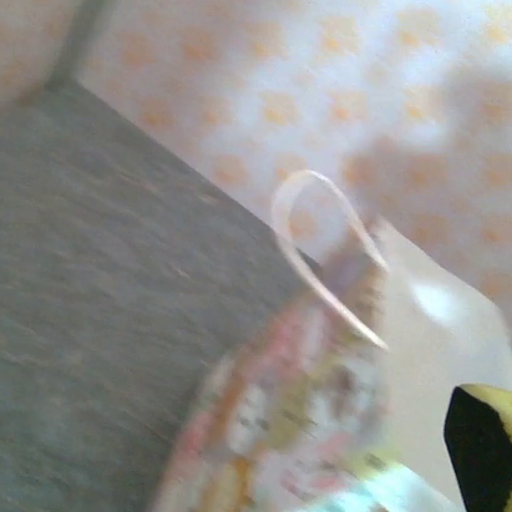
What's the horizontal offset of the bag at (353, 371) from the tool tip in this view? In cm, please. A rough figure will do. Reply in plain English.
To line the gripper up with the bag at (353, 371), it needs to move 7 centimeters right.

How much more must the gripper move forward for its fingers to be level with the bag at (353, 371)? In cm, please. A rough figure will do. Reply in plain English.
The forward distance from the fingertips along the approach axis to the bag at (353, 371) is 13 centimeters.

